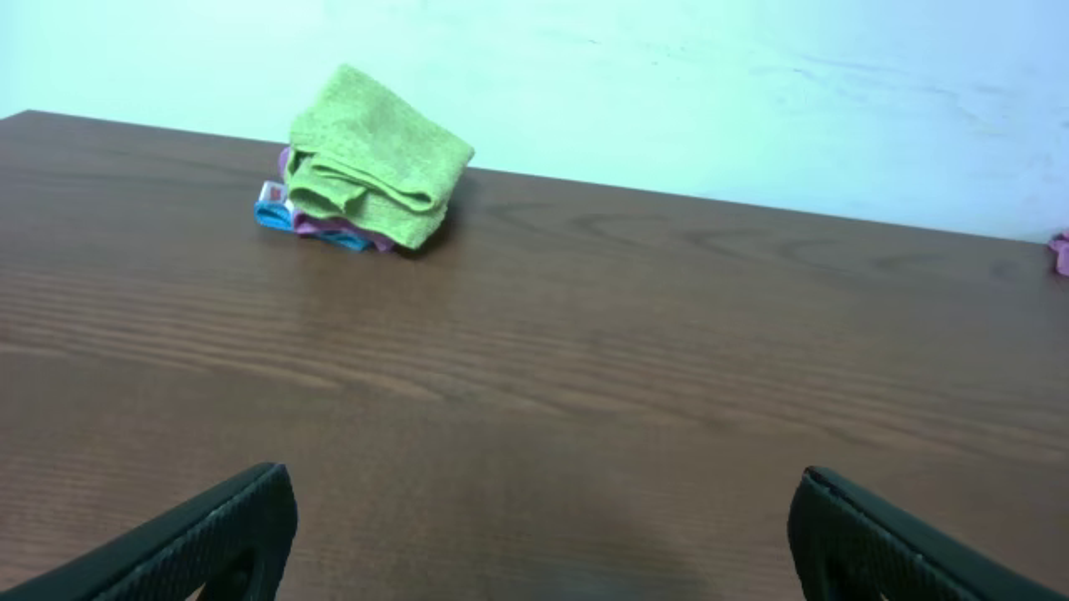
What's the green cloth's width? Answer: 12.9 centimeters.
